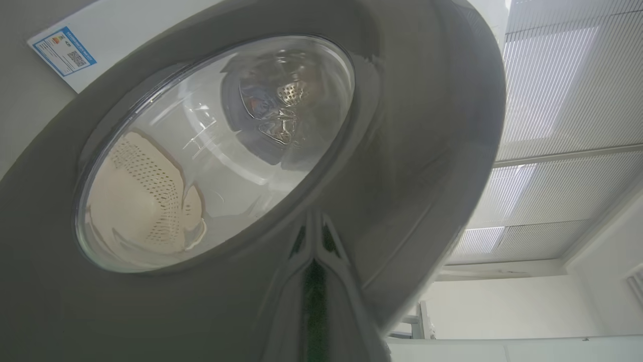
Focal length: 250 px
real distance the spot at 62,35 to the blue energy sticker seen at 63,50 - 0.026 m
distance from camera to the blue energy sticker seen at 63,50 - 0.372 m
the spot at 64,21 distance from viewpoint - 0.341 m
